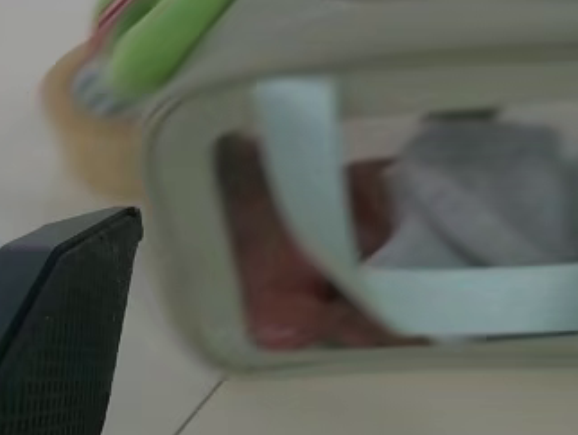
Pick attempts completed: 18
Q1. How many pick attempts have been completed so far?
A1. 18 pick attempts

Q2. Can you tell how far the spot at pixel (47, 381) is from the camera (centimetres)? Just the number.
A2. 7.1

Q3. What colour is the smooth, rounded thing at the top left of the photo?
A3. It is bright green.

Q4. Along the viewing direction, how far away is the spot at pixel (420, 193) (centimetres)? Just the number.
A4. 27.1

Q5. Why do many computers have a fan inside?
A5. The fan moves air through the computer to keep its parts from overheating.

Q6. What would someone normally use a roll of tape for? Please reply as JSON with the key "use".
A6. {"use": "sticking things together or sealing packages"}

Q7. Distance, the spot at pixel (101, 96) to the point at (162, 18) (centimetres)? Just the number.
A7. 17.1

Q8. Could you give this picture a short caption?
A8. Blurry mirror-like panel with pale stripes

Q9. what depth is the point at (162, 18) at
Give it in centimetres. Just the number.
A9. 23.5

